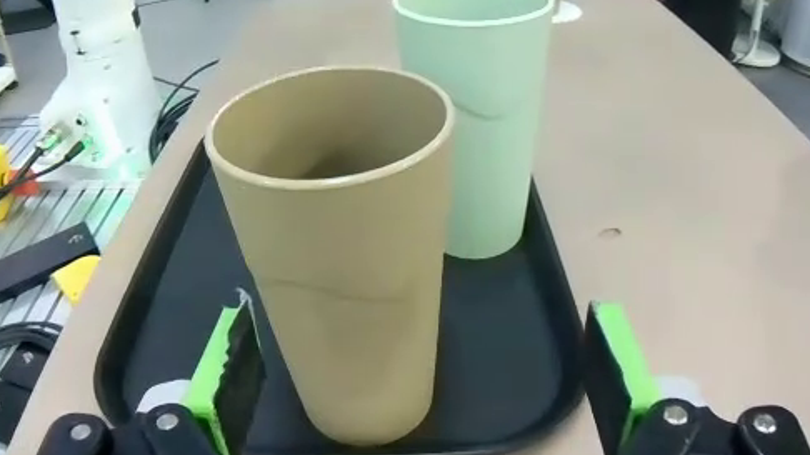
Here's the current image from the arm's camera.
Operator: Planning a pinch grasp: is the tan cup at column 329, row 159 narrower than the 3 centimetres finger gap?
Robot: nope
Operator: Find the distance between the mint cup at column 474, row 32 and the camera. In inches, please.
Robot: 11.1 inches
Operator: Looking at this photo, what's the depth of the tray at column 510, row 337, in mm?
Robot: 314 millimetres
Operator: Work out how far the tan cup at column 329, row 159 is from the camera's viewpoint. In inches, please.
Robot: 9.9 inches
